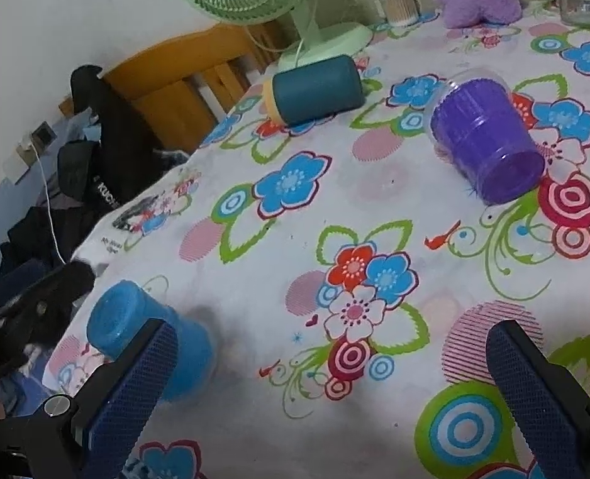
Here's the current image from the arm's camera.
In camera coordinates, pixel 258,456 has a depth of 0.208 meters.
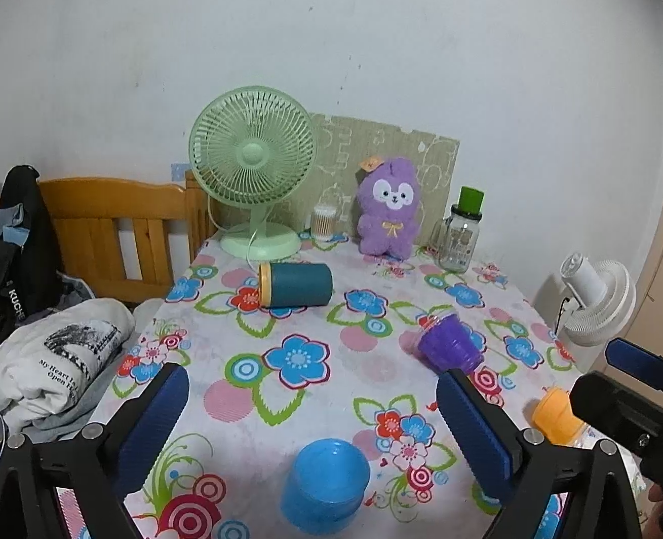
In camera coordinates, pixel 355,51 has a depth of 0.565 meters.
